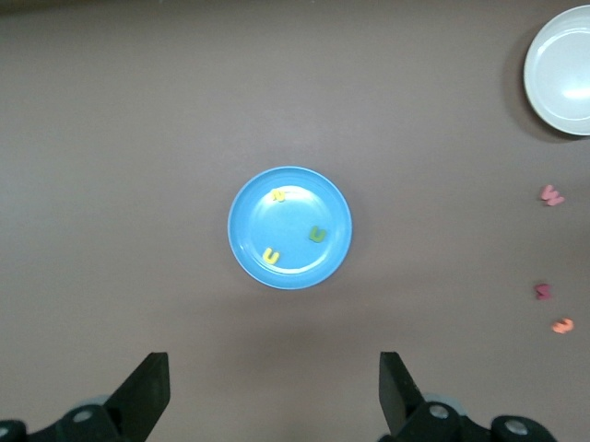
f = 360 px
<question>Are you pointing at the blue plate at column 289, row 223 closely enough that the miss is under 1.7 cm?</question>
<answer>no</answer>
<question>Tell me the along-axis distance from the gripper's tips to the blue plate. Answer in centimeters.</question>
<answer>43.1</answer>
